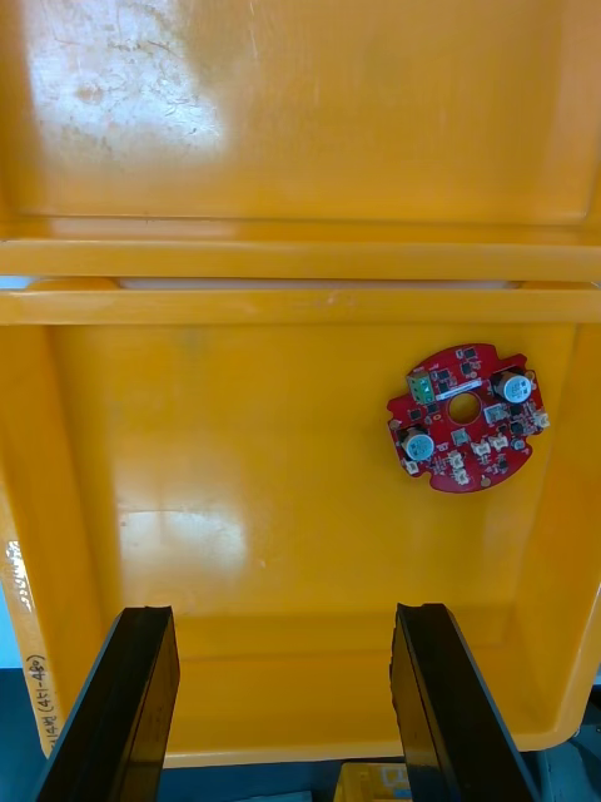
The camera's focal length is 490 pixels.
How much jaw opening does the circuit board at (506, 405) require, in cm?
9.2 cm.
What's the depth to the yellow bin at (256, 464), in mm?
306 mm.
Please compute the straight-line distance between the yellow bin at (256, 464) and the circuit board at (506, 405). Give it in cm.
15.5 cm.
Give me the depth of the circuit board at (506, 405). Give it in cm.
29.0 cm.
